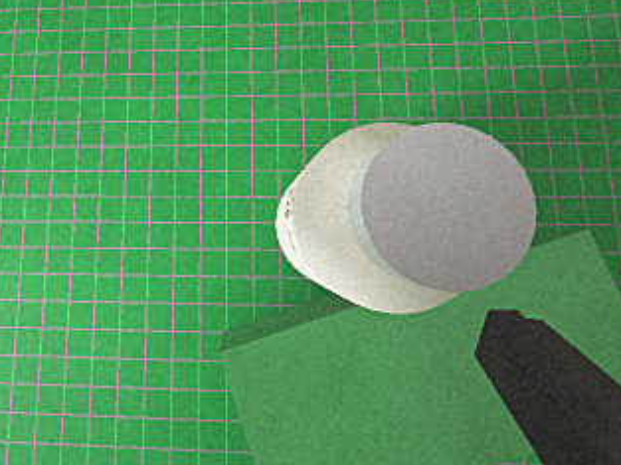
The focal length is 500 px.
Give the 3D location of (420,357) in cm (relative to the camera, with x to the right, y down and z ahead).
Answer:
(3.0, 3.5, 16.8)

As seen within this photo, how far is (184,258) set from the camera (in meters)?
0.197

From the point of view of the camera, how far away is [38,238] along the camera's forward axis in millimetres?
189

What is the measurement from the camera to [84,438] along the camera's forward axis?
191mm

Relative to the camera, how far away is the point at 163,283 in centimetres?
19.5

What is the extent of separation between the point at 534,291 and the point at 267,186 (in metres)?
0.093

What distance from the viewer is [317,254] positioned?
123 millimetres

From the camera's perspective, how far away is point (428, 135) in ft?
0.318

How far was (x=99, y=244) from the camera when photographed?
0.192 m

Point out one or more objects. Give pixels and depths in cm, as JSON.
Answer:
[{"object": "bottle", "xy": [408, 214], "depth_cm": 9.6}, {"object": "block", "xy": [412, 382], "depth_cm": 16.8}]

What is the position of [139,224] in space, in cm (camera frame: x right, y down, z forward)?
(-6.9, -0.3, 19.4)

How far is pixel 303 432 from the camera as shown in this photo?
16.3 cm
